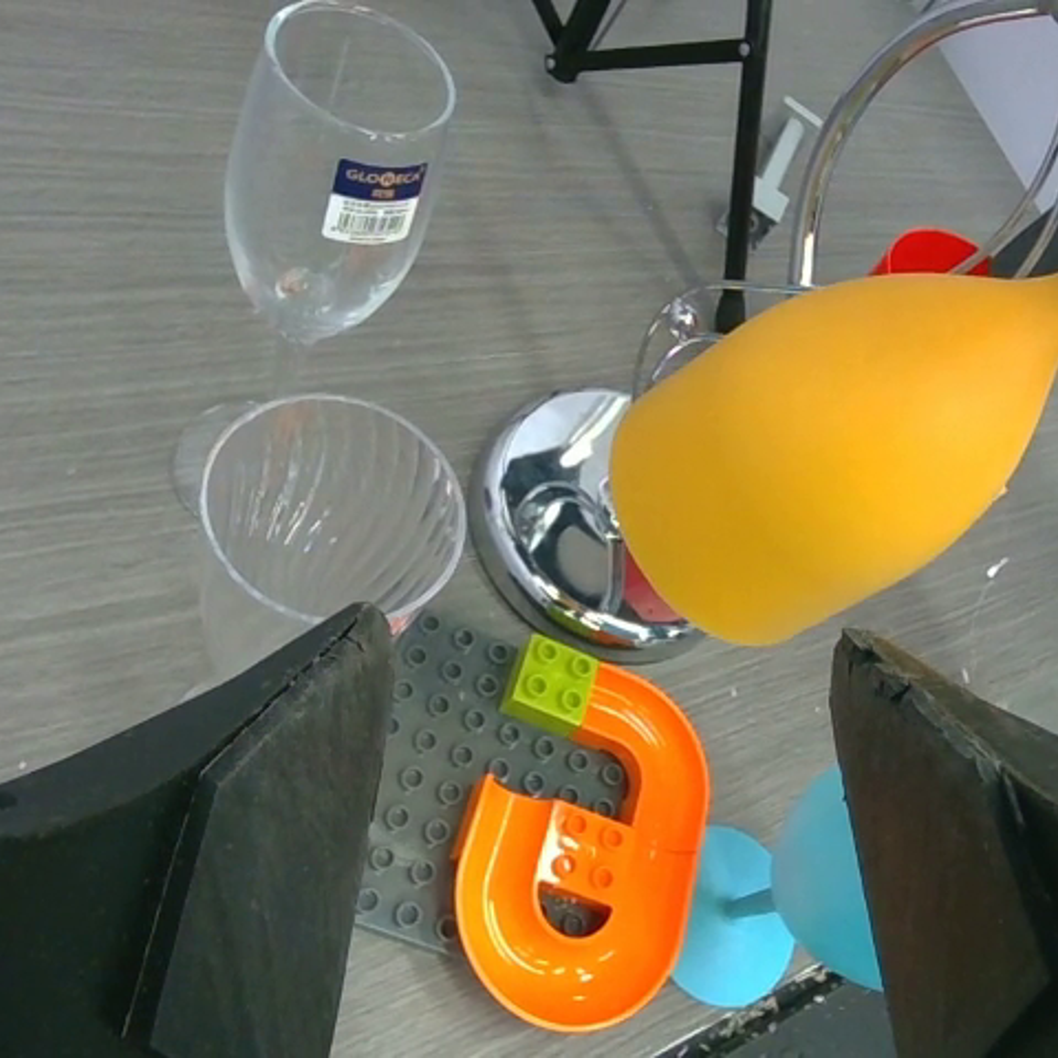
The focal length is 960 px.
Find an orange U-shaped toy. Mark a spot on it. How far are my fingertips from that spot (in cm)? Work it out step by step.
Where the fingertips would meet: pixel (614, 648), depth ≈ 14.9 cm
Orange U-shaped toy: pixel (574, 981), depth ≈ 35.0 cm
Ahead = object depth - fingertip depth = 35.0 - 14.9 = 20.1 cm
Right of the fingertips ≈ -1.9 cm
Down from the fingertips ≈ 14.8 cm
Total distance = √(ahead² + right² + down²) = √(20.1² + (-1.9)² + 14.8²) = 25.0 cm
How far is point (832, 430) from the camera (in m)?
0.208
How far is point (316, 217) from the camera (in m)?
0.254
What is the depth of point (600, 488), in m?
0.464
